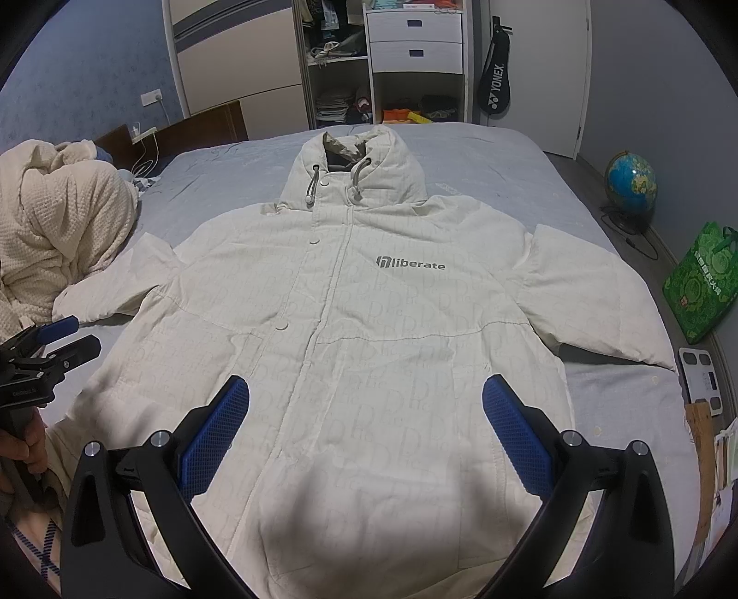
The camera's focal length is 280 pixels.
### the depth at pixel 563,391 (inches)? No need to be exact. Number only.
8

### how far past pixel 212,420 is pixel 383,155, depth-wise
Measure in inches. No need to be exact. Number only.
13

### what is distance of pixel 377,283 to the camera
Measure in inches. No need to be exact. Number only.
12

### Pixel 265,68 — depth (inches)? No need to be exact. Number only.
43

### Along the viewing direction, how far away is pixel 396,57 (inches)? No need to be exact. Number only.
42

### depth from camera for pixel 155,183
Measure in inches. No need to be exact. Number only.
35

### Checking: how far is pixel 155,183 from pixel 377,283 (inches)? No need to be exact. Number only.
47

